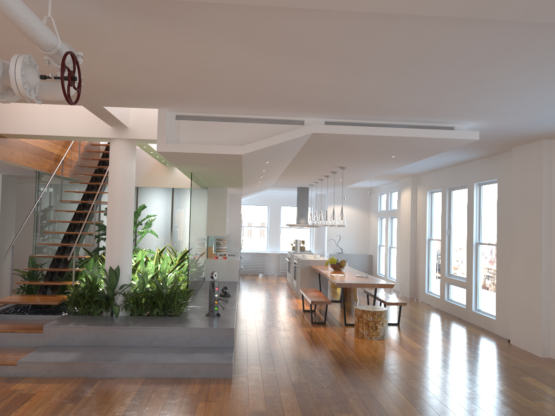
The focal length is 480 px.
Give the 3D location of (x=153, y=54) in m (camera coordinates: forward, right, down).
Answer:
(3.34, -0.86, -1.06)

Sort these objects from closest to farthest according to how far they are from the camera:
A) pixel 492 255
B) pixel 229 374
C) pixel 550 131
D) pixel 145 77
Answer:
pixel 145 77, pixel 229 374, pixel 550 131, pixel 492 255

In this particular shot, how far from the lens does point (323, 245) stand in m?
14.9

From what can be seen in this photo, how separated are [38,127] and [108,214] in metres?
1.36

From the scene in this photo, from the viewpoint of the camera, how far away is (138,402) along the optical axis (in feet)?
13.4

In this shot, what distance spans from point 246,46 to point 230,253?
29.6 ft

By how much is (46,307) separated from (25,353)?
4.27ft

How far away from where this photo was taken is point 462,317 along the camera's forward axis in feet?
27.3

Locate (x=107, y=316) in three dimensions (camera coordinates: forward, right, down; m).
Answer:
(5.87, -2.08, 1.33)

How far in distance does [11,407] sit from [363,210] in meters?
11.8

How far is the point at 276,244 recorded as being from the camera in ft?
48.9

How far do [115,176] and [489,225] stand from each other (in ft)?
18.8

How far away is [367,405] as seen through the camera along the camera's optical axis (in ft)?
13.7

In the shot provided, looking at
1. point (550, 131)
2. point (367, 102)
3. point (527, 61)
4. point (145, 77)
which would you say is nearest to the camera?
point (527, 61)

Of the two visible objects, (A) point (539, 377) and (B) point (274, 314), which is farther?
(B) point (274, 314)

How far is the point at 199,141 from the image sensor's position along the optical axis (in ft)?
16.7

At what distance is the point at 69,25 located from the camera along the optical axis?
9.42 ft

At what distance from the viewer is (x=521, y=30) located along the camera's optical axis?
9.05ft

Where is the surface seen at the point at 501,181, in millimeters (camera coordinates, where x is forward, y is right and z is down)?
(7209, 3353, -394)

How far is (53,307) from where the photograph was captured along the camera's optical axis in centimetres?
635

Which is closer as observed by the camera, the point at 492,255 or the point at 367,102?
the point at 367,102

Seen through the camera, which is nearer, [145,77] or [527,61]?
[527,61]

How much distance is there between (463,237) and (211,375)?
18.3 feet
